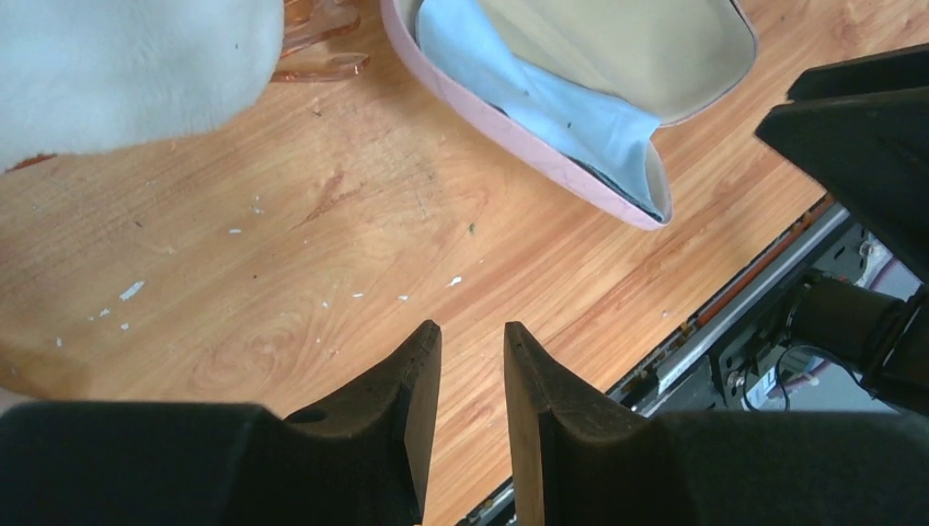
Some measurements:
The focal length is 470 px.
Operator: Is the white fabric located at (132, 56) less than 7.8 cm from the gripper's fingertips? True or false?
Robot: false
